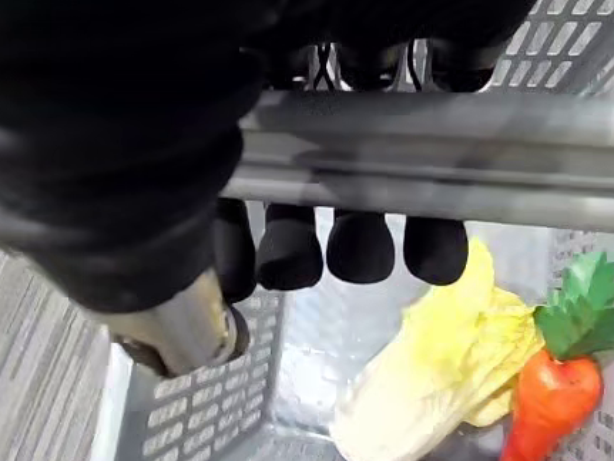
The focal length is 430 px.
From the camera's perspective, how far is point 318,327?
1.345 feet

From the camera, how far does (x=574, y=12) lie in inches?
10.30

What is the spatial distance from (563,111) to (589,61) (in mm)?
260

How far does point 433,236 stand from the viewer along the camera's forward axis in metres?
0.115

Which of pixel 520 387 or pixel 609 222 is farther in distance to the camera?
pixel 520 387

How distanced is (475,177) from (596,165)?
0.075 ft

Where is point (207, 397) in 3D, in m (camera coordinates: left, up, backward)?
(0.066, -0.111, -0.280)

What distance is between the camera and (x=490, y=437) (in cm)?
31.6

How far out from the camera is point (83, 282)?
0.202 feet

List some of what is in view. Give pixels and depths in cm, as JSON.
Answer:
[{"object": "leafy cabbage", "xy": [440, 377], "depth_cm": 30.6}]

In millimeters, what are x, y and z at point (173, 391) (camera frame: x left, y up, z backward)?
(80, -97, -251)

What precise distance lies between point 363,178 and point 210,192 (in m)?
0.042

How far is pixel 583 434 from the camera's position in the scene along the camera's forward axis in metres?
0.277

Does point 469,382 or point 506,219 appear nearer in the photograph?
point 506,219

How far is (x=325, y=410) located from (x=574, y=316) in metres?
0.202

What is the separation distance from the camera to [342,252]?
0.118m

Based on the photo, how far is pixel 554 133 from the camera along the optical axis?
0.270 feet

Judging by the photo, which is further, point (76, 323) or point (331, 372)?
point (76, 323)
